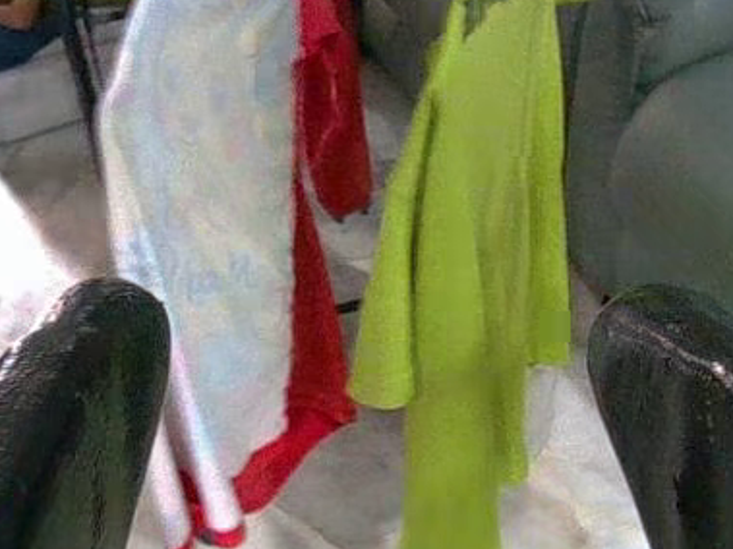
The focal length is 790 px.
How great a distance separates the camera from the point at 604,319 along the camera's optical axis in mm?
99

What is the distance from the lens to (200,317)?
19.61 inches

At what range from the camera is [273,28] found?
0.568m

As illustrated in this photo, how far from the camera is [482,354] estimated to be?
62.3 centimetres

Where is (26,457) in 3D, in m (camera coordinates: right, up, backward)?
(-0.028, -0.015, -0.062)

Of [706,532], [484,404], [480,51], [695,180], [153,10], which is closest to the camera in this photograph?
[706,532]

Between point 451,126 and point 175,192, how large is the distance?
17.6cm

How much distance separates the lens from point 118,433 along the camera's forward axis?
81 millimetres

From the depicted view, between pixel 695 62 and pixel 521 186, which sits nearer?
pixel 521 186

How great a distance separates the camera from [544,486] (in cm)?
100.8

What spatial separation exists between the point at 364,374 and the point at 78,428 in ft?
1.755

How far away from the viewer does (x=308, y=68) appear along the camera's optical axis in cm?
65.0

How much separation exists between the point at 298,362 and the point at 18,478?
636 millimetres

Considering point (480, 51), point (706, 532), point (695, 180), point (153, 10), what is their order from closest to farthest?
point (706, 532)
point (153, 10)
point (480, 51)
point (695, 180)

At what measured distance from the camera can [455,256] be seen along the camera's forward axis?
0.556m

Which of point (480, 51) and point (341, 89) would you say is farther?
point (341, 89)

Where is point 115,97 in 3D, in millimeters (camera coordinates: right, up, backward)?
(-125, 88, -387)

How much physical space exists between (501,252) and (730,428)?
58.1cm

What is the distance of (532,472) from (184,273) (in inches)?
27.34

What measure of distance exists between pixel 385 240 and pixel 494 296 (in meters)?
0.138

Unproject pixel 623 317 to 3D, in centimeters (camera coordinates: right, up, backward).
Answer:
(3.0, -0.5, -9.4)

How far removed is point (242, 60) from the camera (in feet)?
1.721

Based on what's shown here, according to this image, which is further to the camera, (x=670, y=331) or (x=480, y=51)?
(x=480, y=51)
